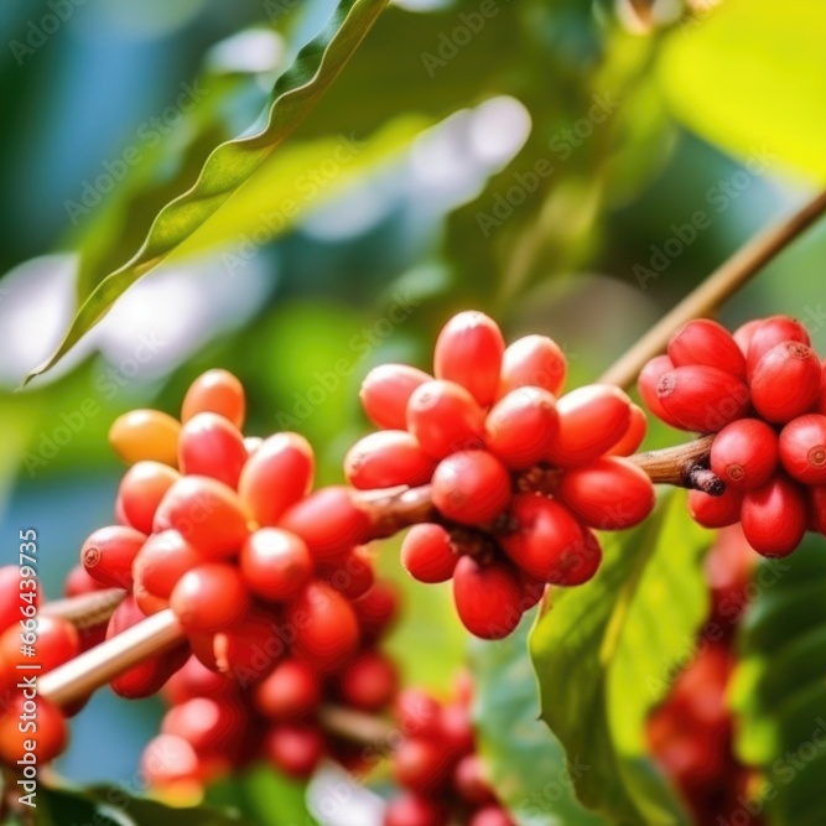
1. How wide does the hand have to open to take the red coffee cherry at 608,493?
1.1 cm.
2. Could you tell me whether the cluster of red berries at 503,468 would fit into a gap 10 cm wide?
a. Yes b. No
a
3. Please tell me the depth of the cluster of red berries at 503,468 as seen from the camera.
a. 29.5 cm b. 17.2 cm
a
